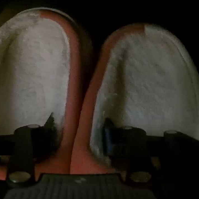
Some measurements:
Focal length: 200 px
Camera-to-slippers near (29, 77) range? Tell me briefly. Approximately 15.0 centimeters.
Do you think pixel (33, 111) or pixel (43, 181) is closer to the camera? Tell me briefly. It's pixel (43, 181).
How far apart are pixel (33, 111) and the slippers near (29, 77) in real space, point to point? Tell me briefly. Somewhere around 2.7 centimeters.
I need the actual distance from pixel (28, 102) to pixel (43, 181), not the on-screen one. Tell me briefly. About 9.5 centimeters apart.
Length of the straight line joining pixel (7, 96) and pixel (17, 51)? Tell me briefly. Approximately 3.7 centimeters.
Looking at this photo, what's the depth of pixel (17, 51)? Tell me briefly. Estimated at 15.1 centimeters.
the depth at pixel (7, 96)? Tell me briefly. Pixel (7, 96) sits about 14.6 centimeters away.
